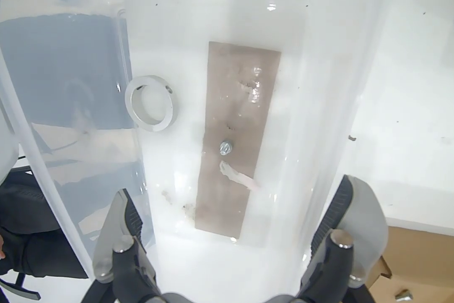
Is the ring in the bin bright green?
No, it's white.
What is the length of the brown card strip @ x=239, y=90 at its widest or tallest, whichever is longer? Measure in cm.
21.2 centimeters
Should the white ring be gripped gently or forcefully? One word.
Gently
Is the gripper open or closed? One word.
Open
